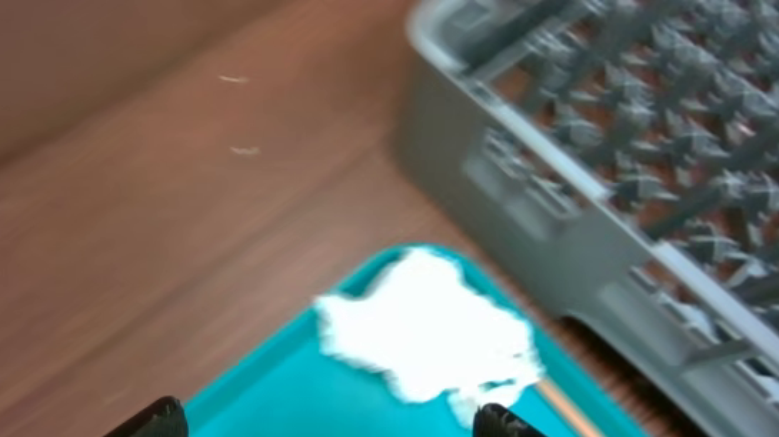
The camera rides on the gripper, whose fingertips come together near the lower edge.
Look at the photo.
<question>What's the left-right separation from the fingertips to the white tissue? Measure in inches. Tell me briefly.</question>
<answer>About 2.0 inches right, I think.</answer>
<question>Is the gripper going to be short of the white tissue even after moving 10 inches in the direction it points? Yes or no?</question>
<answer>no</answer>
